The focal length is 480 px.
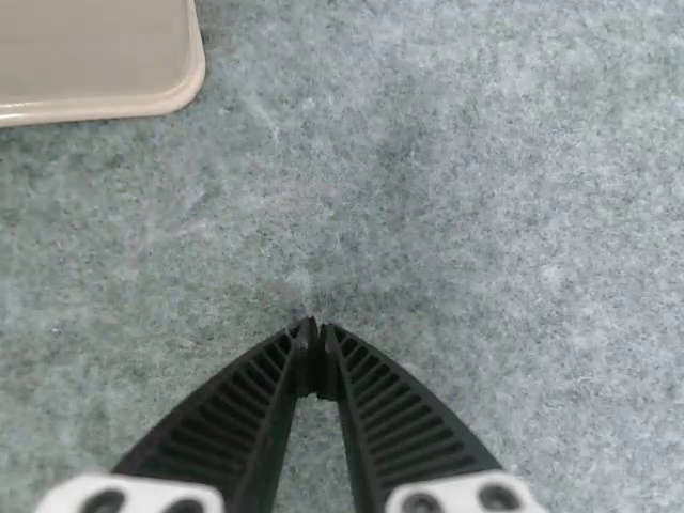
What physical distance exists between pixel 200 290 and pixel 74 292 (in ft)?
0.111

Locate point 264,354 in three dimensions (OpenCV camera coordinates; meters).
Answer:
(-0.017, 0.024, 0.112)

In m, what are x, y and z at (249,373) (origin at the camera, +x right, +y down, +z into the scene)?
(-0.019, 0.027, 0.107)

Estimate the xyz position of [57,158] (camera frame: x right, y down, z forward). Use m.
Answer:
(-0.082, -0.027, 0.143)

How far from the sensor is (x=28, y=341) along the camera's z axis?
131 millimetres

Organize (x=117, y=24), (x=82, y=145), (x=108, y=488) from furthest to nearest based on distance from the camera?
(x=82, y=145) > (x=117, y=24) > (x=108, y=488)

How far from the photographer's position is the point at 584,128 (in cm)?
18.2

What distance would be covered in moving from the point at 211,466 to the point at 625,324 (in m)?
0.148

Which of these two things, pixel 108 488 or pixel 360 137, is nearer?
pixel 108 488

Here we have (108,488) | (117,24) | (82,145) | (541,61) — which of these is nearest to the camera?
(108,488)

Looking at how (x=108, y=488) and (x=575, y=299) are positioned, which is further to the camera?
(x=575, y=299)

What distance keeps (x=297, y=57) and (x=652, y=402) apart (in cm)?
16.7

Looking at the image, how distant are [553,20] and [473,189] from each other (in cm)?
8.2

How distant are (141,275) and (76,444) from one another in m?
0.047

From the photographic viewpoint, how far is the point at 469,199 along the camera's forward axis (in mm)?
166

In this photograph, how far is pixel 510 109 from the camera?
178 mm

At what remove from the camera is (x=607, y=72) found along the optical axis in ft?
0.624

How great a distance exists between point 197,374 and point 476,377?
85 mm

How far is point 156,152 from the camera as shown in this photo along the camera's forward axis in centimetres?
14.9

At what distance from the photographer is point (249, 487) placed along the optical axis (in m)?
0.077

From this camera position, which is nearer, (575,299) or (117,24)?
(117,24)

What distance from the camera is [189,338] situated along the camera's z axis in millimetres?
139

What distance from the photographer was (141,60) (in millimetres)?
129
